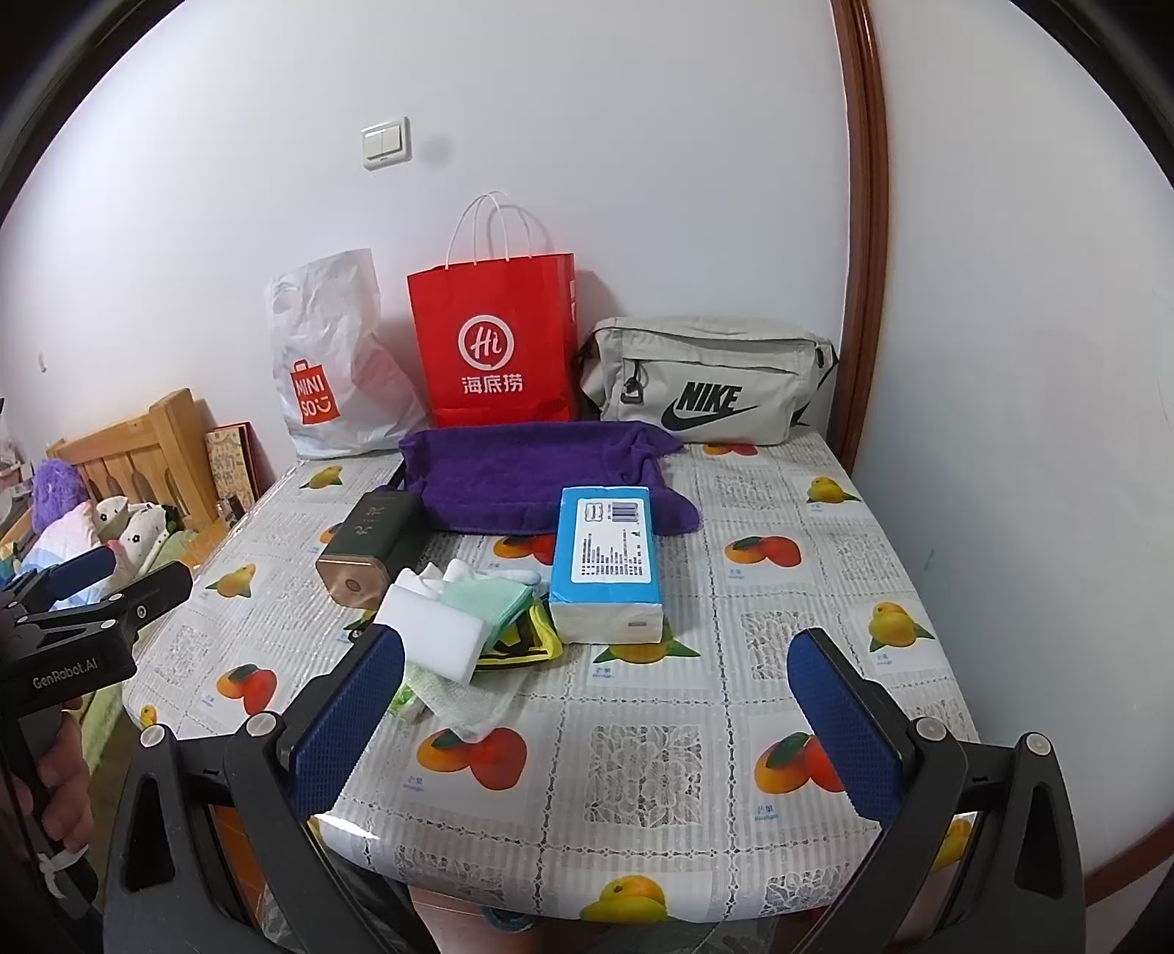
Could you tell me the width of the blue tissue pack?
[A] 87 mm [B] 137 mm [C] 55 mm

A

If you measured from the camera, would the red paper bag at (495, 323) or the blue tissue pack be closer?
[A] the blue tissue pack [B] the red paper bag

A

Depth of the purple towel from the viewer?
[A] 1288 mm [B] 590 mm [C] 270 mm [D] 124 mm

B

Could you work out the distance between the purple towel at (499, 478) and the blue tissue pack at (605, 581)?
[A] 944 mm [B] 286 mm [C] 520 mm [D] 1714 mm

B

